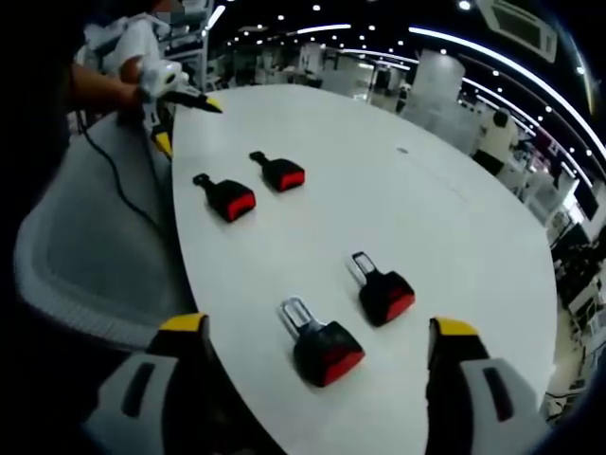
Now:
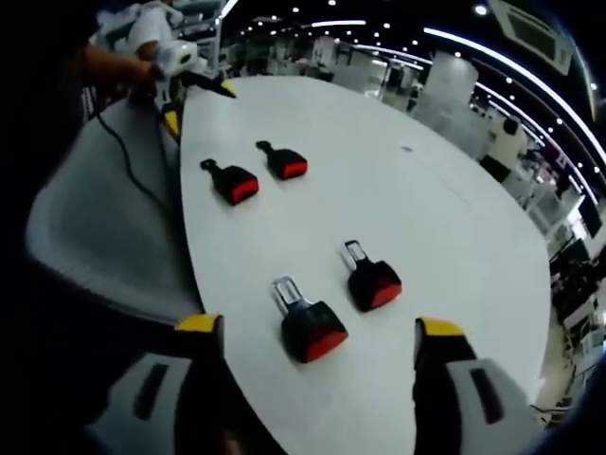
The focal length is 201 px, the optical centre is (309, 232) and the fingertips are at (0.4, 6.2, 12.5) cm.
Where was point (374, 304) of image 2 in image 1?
[388, 318]
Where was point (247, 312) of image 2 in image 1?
[256, 336]
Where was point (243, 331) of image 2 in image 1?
[255, 357]
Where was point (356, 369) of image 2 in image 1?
[374, 386]
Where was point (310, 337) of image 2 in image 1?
[326, 360]
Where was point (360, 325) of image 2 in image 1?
[375, 340]
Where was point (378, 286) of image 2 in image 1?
[390, 299]
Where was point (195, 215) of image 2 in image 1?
[190, 233]
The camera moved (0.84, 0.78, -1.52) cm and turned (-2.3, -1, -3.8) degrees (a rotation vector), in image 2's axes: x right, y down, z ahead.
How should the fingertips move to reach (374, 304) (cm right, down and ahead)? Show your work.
Same point in image 1: (388, 318)
Lens distortion: too large to triangulate
Estimated depth ≈ 19.5 cm
Right of the camera ≈ 6.9 cm
Down from the camera ≈ 7.6 cm
Offset = (right, down, depth) - fingertips = (6.9, 7.6, 19.5) - (0.4, 6.2, 12.5) = (6.5, 1.4, 7.0) cm
Would closing now pinch that exact spot? no
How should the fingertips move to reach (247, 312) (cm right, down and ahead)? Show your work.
Same point in image 1: (256, 336)
Lens distortion: too large to triangulate
Estimated depth ≈ 18.6 cm
Right of the camera ≈ -6.3 cm
Down from the camera ≈ 8.1 cm
Offset = (right, down, depth) - fingertips = (-6.3, 8.1, 18.6) - (0.4, 6.2, 12.5) = (-6.7, 1.9, 6.1) cm
Would closing now pinch that exact spot? no
